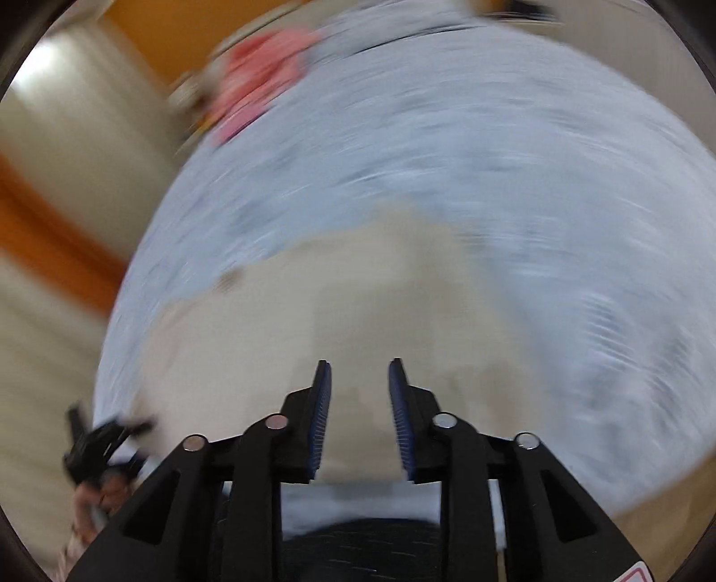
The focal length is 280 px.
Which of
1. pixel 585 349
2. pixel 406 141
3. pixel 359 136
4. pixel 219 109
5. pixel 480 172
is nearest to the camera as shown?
pixel 585 349

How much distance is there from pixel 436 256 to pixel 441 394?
0.453 feet

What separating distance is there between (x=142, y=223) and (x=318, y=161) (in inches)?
61.28

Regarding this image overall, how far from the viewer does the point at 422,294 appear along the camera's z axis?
264mm

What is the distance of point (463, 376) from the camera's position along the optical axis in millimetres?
215

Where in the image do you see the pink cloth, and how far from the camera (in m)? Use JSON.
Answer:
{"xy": [260, 76], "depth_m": 0.966}

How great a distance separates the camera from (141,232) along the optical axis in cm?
129.1

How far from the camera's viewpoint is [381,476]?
20.0cm

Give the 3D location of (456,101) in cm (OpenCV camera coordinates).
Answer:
(18.4, -38.1, 40.5)

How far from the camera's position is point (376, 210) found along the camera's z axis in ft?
1.115

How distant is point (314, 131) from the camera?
1.785 feet

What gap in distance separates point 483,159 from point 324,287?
27.0 cm

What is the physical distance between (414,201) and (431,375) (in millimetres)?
208

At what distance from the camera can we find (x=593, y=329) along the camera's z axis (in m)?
0.178

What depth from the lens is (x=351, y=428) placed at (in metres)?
0.231

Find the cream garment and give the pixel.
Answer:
(313, 314)

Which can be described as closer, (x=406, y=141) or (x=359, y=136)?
(x=406, y=141)

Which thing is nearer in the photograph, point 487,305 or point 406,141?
point 487,305

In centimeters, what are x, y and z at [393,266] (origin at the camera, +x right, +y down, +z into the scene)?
(3.6, -3.7, 29.1)
